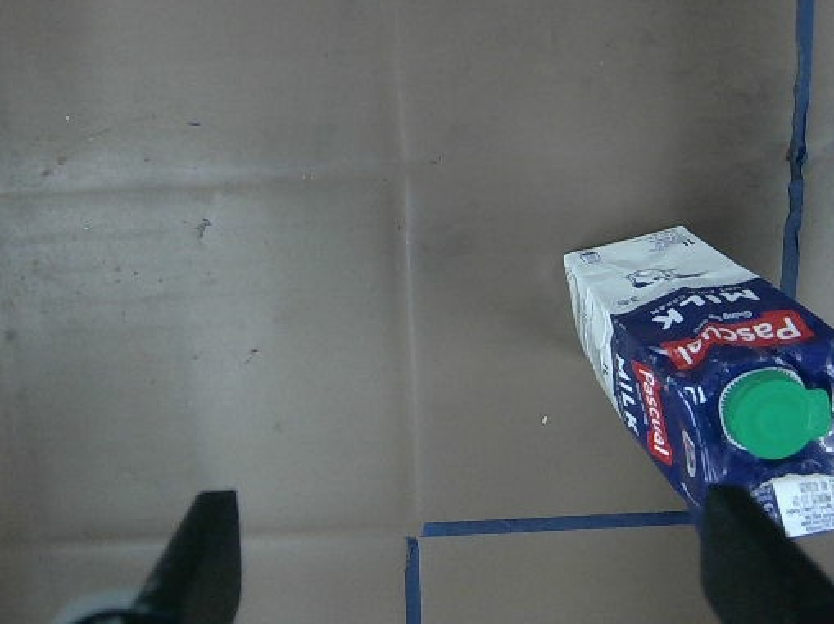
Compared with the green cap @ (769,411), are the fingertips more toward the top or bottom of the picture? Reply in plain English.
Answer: The fingertips are closer to the bottom edge than the green cap @ (769,411).
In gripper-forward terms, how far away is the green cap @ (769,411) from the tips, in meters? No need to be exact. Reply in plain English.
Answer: The forward offset of the green cap @ (769,411) from the gripper's fingertips along the approach axis is 0.11 m.
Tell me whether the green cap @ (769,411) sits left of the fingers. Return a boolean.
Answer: false
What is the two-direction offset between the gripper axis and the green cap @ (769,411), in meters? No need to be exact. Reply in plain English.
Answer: Aligning the claw with the green cap @ (769,411) in the gripper's frame takes 0.12 m right and 0.02 m down.
